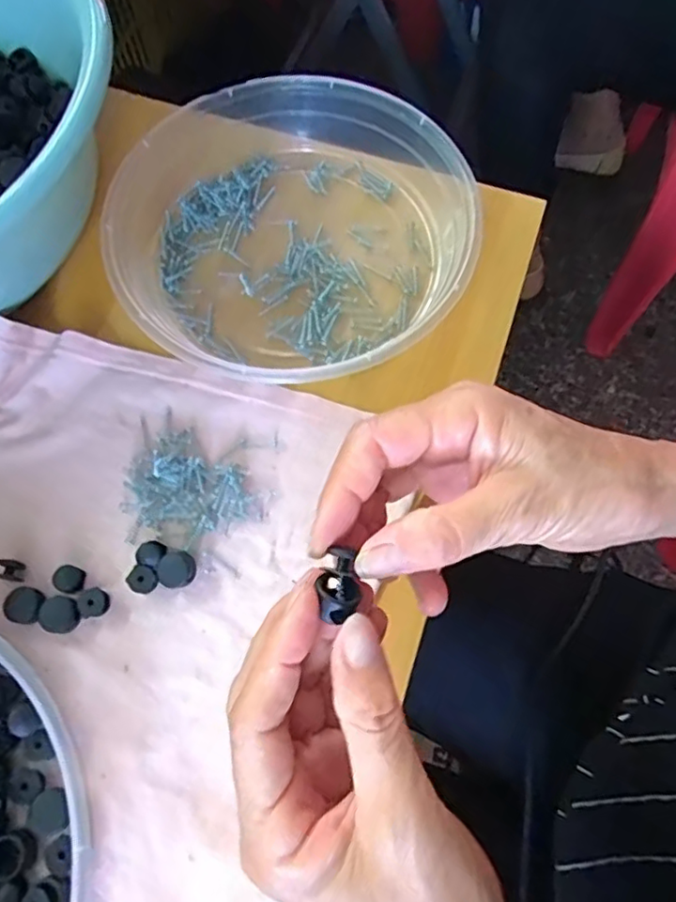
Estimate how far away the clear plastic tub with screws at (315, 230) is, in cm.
35.2
